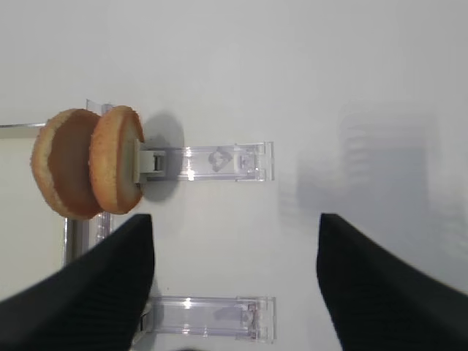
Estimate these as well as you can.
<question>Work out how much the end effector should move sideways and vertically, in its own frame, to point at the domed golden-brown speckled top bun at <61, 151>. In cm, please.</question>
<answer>13.1 centimeters to the left, 2.3 centimeters down</answer>
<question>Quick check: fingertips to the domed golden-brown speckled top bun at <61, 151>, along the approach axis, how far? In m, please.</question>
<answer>about 0.153 meters</answer>
